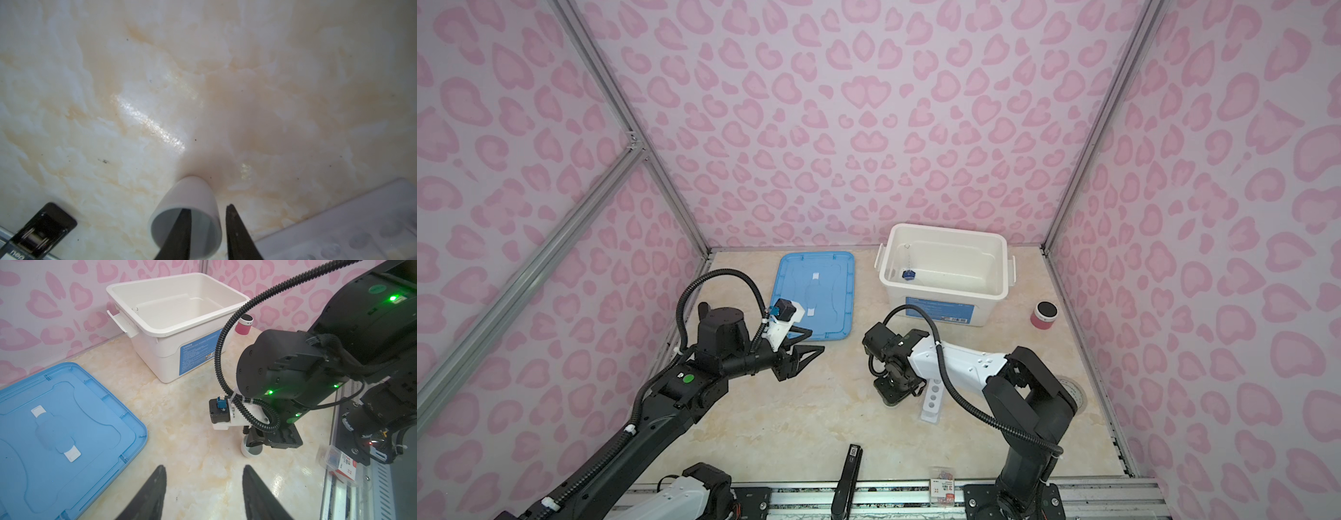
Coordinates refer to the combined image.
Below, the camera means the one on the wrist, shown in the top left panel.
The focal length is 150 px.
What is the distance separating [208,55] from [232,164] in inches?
2.95

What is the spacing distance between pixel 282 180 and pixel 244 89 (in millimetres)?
74

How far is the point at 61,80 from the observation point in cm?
10.3

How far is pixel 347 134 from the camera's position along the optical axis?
0.101m

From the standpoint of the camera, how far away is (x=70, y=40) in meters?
0.095

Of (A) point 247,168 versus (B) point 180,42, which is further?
(A) point 247,168

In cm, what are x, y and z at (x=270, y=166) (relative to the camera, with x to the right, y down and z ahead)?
(4.8, 2.6, 11.2)

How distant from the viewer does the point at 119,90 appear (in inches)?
4.04

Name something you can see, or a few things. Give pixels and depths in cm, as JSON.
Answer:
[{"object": "white holed rack", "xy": [361, 224], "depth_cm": 10.6}, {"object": "tiny pale cup", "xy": [187, 200], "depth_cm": 8.4}]

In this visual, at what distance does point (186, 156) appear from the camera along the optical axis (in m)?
0.114

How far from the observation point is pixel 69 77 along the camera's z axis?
10.2 cm

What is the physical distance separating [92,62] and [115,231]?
5.69 inches

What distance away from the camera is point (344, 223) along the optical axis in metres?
0.110

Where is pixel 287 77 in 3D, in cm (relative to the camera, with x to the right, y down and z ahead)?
(5.1, -3.2, 9.3)

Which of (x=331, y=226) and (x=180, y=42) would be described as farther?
(x=331, y=226)

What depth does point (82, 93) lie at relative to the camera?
10.5 cm

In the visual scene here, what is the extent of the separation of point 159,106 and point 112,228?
0.127 meters
